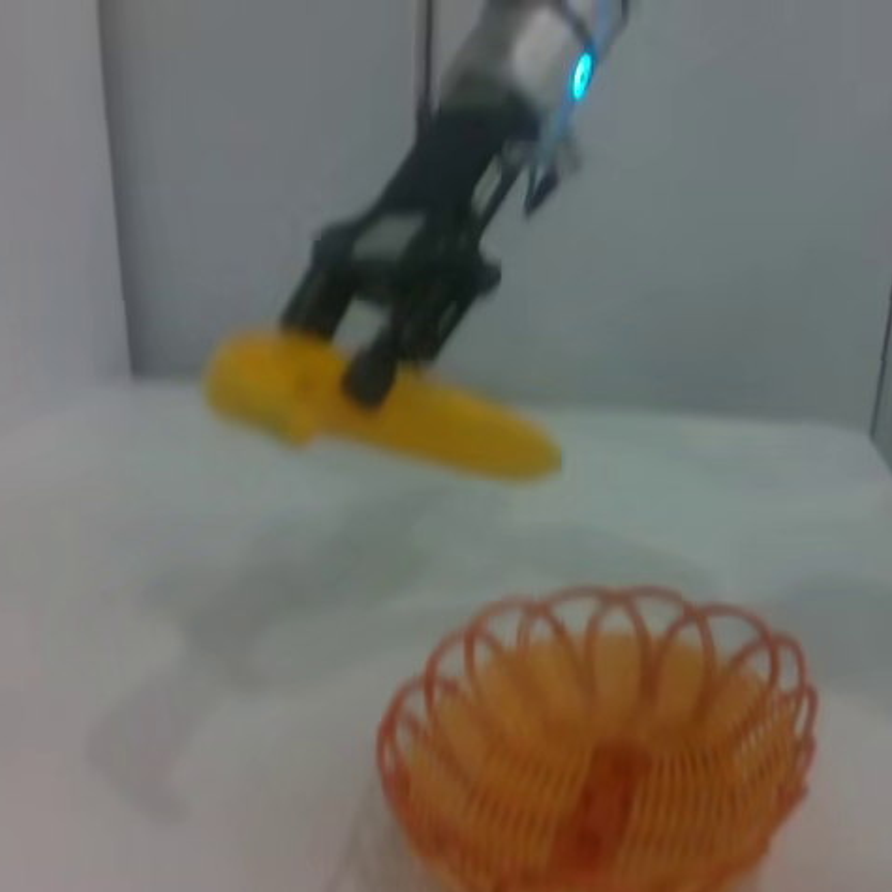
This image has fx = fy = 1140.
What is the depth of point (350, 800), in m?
0.39
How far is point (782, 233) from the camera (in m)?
0.89
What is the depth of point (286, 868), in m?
0.35
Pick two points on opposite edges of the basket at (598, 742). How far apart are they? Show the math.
Physical size ≈ 12.7 cm
Opposite edges: (378, 744), (814, 744)
Apparent size = 814 − 378 = 436 px
